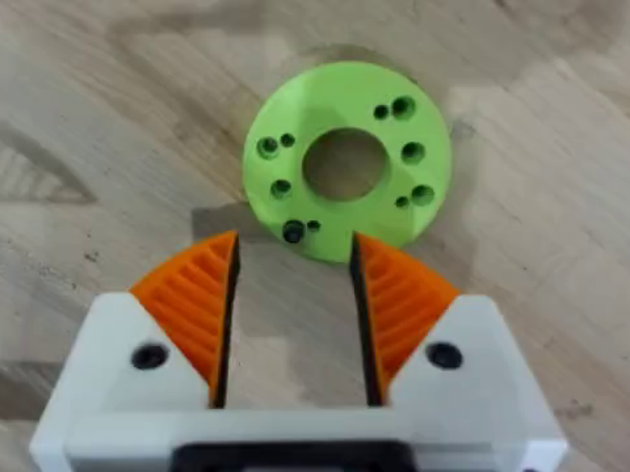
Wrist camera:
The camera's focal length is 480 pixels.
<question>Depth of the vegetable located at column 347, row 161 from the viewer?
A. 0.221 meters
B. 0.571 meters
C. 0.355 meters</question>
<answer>A</answer>
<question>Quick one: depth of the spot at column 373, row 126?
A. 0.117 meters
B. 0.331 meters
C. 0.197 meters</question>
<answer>C</answer>
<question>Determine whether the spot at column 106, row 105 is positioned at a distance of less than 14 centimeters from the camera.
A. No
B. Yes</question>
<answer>A</answer>
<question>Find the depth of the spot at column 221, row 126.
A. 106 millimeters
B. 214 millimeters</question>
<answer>B</answer>
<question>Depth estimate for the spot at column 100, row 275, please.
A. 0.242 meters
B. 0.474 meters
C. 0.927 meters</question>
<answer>A</answer>
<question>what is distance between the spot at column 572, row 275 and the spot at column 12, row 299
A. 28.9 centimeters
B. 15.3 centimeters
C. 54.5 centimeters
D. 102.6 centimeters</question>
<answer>A</answer>
